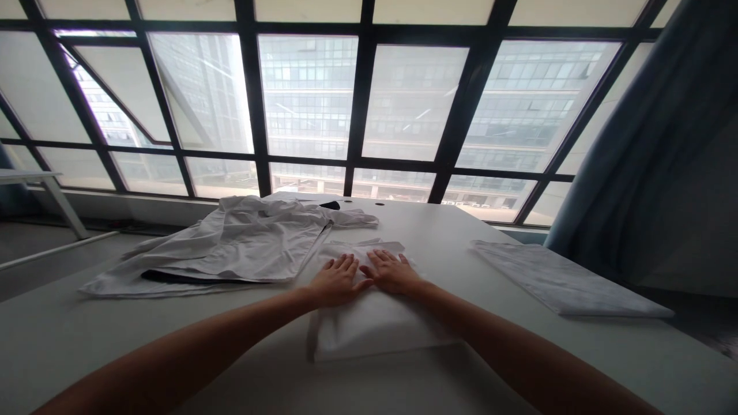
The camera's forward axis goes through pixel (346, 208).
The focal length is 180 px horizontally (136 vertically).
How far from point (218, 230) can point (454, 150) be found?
1.776 metres

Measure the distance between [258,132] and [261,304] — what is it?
1.762 metres

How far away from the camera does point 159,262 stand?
1.426 feet

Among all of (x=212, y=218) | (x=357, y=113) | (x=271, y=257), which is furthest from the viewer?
(x=357, y=113)

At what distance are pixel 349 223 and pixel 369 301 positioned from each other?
0.442m

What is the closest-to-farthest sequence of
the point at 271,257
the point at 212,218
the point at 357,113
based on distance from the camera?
1. the point at 271,257
2. the point at 212,218
3. the point at 357,113

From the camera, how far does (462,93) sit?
137.6 cm

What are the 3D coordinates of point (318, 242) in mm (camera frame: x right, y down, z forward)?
(-90, 142, 588)

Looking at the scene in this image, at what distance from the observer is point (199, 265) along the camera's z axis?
42.8 centimetres

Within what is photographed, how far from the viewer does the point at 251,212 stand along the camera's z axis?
732 mm

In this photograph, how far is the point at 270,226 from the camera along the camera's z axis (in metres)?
0.651

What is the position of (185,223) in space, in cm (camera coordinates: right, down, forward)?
(-174.2, 19.8, 198.7)

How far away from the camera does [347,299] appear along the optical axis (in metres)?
0.325

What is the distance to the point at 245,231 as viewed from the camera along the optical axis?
61.8 centimetres

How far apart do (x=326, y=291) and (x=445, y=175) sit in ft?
5.580

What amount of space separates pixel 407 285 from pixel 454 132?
5.528 feet

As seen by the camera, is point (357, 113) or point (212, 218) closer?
point (212, 218)

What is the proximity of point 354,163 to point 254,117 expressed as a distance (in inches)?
36.85

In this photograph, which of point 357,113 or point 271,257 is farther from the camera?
point 357,113

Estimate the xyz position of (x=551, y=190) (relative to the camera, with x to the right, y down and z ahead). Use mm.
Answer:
(3451, -434, 3117)

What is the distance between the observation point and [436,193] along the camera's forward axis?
174.3cm

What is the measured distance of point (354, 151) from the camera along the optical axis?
1558 millimetres

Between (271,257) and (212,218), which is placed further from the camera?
(212,218)
